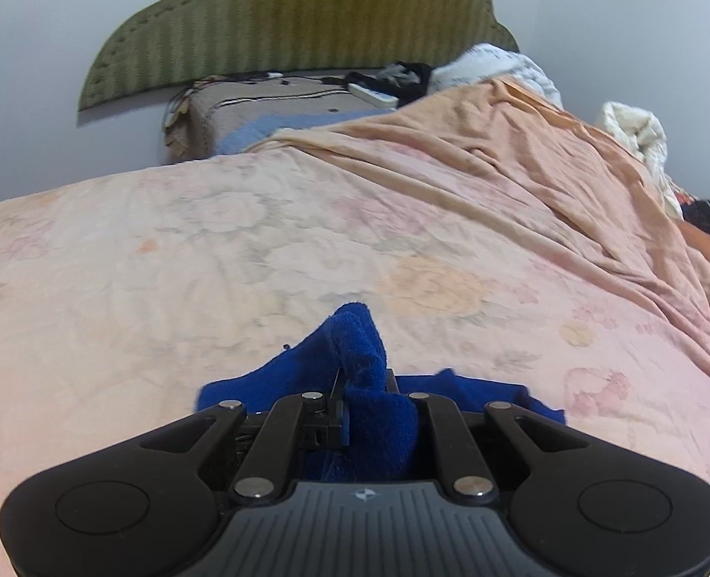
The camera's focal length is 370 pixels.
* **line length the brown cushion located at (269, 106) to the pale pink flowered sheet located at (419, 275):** 74.7cm
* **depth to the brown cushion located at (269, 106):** 87.6cm
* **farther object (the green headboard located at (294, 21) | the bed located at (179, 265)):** the green headboard
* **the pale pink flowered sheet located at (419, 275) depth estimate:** 36.7cm
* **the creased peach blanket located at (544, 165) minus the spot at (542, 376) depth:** 23.8cm
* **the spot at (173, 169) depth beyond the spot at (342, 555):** 46.2cm
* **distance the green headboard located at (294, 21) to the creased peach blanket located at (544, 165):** 109.4cm
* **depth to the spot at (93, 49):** 79.6cm
